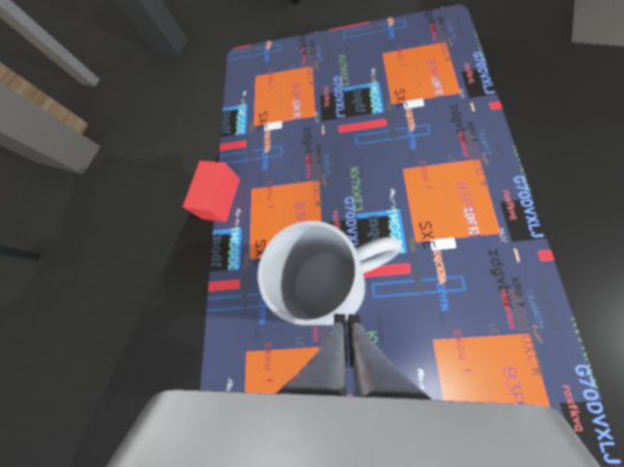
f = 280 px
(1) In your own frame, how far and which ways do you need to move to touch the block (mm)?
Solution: 134 to the left, 27 up, 160 forward
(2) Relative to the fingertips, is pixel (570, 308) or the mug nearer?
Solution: mug
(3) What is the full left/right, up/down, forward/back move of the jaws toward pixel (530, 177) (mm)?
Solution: 190 to the right, 43 up, 162 forward
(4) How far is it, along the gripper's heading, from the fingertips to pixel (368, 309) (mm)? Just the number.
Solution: 95
